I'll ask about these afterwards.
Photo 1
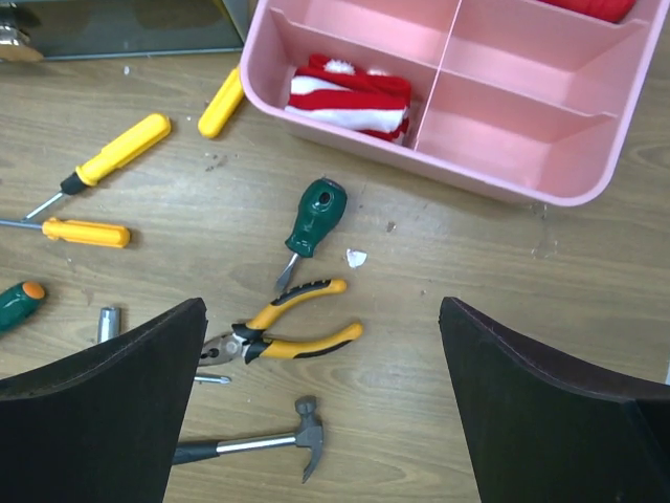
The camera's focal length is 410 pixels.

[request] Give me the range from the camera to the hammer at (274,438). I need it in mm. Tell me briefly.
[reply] About 332 mm from the camera.
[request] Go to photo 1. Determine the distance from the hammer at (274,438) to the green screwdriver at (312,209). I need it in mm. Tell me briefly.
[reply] Approximately 187 mm.
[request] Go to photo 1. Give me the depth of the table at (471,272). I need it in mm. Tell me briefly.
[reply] 332 mm.
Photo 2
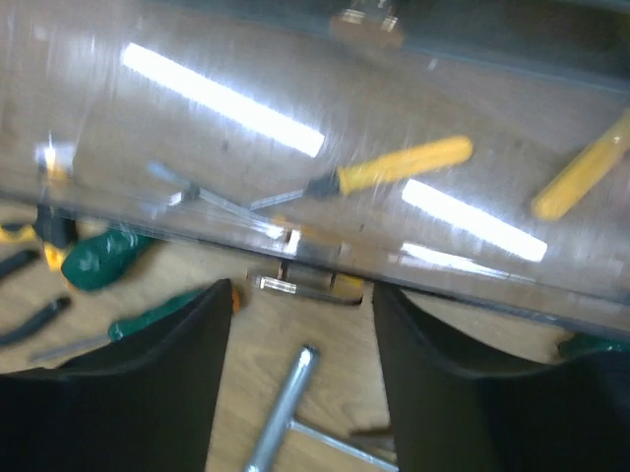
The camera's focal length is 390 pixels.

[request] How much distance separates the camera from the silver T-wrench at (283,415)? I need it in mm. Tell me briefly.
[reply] 255 mm.
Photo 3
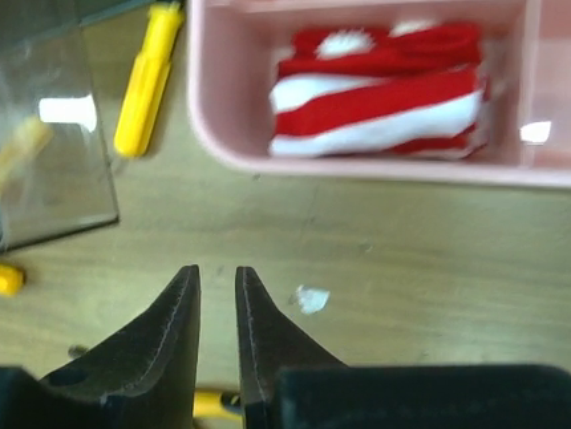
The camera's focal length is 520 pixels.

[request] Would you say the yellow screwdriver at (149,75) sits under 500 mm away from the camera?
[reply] Yes.
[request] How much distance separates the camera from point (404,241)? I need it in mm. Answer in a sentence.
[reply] The depth is 263 mm.
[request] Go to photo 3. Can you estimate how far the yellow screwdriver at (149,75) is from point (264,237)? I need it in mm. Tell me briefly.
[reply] roughly 107 mm
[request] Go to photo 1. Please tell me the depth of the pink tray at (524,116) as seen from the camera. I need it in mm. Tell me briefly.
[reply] About 294 mm from the camera.
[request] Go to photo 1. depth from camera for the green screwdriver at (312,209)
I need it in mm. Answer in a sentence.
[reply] The camera is 301 mm from the green screwdriver at (312,209).
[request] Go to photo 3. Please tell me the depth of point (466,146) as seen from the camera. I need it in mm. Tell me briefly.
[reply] Around 204 mm.
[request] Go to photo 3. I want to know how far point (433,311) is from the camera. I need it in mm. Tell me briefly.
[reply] Close to 262 mm.
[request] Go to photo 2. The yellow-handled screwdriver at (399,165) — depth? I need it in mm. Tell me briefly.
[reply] About 230 mm.
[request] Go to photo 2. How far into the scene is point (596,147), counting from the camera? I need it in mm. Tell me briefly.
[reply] Depth: 235 mm.
